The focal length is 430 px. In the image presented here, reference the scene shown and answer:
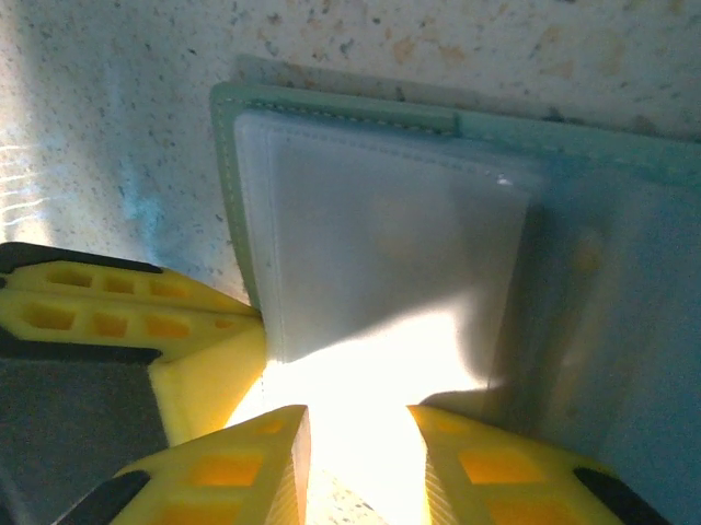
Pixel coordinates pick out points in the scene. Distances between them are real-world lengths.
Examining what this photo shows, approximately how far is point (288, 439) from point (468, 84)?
0.213ft

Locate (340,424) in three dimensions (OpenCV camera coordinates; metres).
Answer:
(-0.003, 0.043, 0.115)

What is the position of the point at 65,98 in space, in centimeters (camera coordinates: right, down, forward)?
(-11.2, -6.6, 16.6)

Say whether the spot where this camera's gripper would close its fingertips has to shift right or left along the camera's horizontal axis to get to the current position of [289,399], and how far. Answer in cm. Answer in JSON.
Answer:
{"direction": "left", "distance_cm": 2.0}

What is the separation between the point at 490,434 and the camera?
0.074 metres

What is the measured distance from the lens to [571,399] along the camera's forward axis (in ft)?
0.227

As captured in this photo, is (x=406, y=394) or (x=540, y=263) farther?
(x=406, y=394)

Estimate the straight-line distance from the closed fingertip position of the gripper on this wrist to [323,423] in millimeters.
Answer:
31

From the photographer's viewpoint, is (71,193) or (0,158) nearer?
(71,193)

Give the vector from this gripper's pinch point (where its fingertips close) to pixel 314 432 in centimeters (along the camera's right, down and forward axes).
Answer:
(-1.2, 1.5, 3.4)

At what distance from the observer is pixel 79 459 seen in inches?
3.50

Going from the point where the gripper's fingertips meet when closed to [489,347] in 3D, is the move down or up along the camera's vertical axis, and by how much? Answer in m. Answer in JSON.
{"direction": "up", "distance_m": 0.021}

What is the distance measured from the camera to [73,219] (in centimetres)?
21.3

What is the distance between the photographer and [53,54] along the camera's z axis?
6.19 inches

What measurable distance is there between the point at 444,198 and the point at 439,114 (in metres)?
0.015

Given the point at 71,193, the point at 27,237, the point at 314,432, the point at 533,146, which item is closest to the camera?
the point at 533,146

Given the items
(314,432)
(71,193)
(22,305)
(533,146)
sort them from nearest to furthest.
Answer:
(533,146), (22,305), (314,432), (71,193)

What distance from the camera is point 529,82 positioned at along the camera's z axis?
0.199ft

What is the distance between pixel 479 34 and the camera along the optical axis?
0.063 m

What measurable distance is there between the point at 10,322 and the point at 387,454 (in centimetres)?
8.8

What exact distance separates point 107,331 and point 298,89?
69mm

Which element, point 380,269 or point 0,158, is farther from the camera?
point 0,158

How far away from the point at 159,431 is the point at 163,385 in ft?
0.042

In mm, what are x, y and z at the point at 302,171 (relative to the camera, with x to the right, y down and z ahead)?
(-10, -19, 84)

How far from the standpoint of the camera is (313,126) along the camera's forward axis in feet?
0.261

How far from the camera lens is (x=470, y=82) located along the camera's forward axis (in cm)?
6.6

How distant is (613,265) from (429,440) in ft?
0.131
